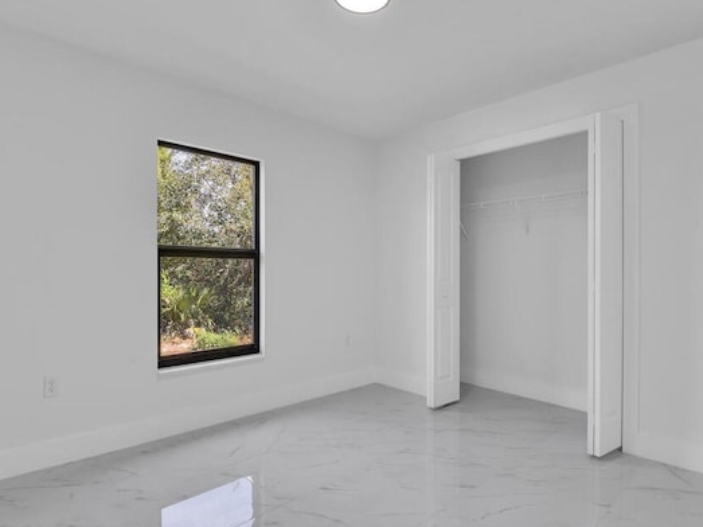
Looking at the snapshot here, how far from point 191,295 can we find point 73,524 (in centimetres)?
172

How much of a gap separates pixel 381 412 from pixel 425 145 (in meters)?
2.38

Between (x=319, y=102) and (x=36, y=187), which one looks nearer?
(x=36, y=187)

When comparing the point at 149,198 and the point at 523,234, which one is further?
the point at 523,234

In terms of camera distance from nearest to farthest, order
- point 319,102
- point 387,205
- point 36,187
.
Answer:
point 36,187 < point 319,102 < point 387,205

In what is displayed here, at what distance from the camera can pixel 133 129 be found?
122 inches

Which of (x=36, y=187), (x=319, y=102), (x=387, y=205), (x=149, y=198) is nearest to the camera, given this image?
(x=36, y=187)

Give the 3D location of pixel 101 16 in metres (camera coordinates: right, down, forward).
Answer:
(-1.34, -1.32, 2.52)

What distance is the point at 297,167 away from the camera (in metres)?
4.14

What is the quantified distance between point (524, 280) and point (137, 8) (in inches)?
138

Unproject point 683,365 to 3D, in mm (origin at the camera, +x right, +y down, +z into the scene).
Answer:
(1948, 598, 2870)

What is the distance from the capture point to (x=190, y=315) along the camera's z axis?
138 inches

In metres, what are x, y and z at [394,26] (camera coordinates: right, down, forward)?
(0.23, -1.30, 2.65)

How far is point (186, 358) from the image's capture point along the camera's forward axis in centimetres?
343

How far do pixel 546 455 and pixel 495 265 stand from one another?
1.89m

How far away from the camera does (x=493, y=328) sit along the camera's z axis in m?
4.45

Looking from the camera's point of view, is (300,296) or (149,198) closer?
(149,198)

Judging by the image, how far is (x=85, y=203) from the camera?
2.88 metres

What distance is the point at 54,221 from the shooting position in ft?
9.01

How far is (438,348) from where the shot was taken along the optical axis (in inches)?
154

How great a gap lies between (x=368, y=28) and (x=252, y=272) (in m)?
2.04

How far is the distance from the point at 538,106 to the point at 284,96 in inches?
74.5

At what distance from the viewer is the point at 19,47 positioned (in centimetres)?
264
